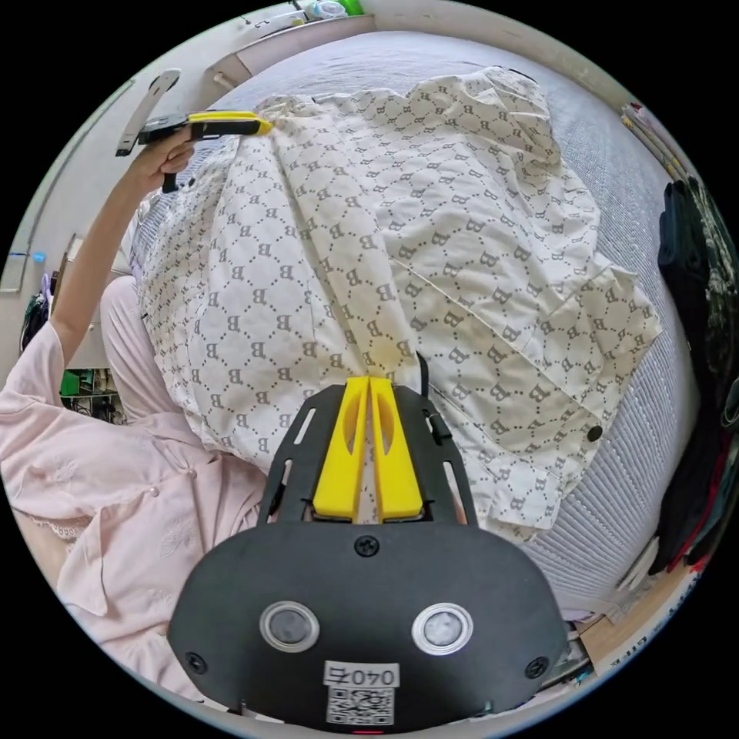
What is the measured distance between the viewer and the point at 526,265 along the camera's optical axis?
124 mm

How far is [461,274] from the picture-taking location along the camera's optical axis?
13.5 centimetres

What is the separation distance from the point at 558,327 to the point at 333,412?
0.172 metres

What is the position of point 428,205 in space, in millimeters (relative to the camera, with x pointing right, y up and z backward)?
(45, 132, -134)

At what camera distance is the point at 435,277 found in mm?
141

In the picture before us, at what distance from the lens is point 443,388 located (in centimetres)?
14.6

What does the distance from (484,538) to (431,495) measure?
0.021 meters

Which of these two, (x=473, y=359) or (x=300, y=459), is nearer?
(x=300, y=459)

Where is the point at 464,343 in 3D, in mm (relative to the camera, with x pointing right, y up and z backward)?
(66, 23, -142)

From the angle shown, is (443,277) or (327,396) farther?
(443,277)

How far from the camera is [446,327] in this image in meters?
0.144

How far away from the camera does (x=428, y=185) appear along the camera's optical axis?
133 mm

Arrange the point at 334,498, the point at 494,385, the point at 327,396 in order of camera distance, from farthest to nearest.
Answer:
the point at 494,385 → the point at 327,396 → the point at 334,498

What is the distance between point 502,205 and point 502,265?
5.7 cm

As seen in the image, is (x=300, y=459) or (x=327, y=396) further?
(x=327, y=396)

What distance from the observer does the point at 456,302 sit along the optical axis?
140 millimetres

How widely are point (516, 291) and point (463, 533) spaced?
0.156 metres

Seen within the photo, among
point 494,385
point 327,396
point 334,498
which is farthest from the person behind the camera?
point 494,385

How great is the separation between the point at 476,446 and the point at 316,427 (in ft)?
0.390

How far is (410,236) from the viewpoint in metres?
0.138

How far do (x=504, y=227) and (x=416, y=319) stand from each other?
104mm

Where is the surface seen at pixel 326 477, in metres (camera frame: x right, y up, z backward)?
(-0.015, -0.033, -0.066)

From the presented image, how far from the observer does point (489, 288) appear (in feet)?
0.435
